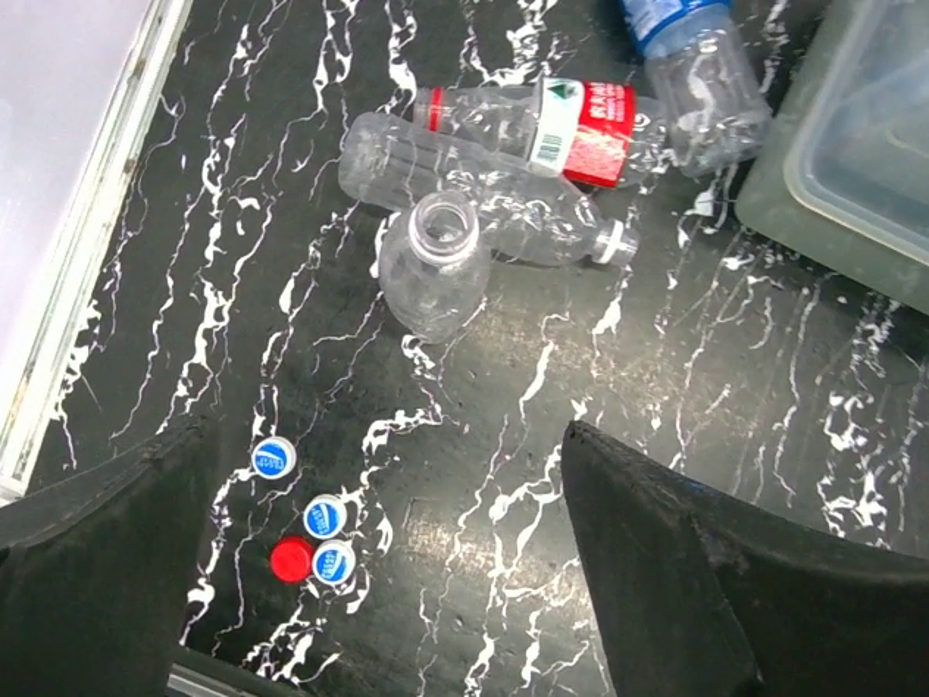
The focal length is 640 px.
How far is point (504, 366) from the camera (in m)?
0.476
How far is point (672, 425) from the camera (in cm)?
46.8
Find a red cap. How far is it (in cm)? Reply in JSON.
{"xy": [293, 550], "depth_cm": 47.4}
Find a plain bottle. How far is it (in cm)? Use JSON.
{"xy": [406, 162], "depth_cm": 42.0}
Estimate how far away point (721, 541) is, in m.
0.078
